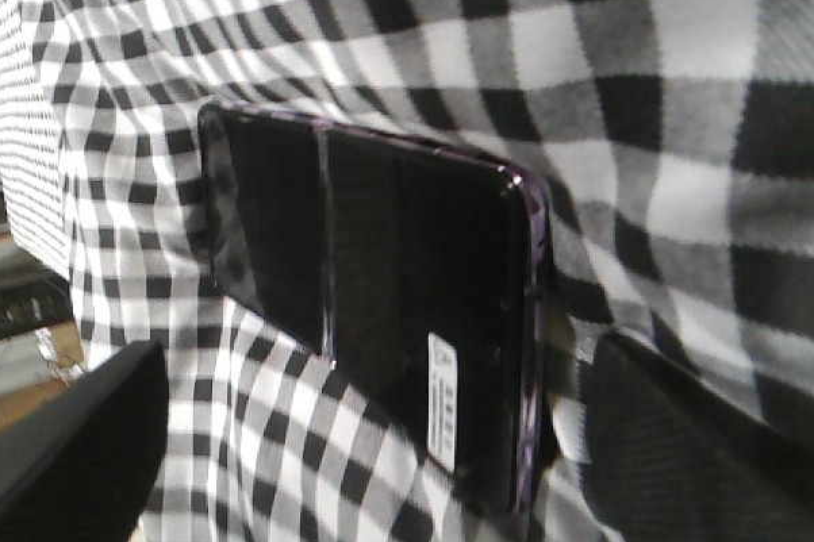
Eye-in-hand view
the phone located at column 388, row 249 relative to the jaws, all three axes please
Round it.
Estimate: 0 cm to the right, 1 cm up and 4 cm forward.
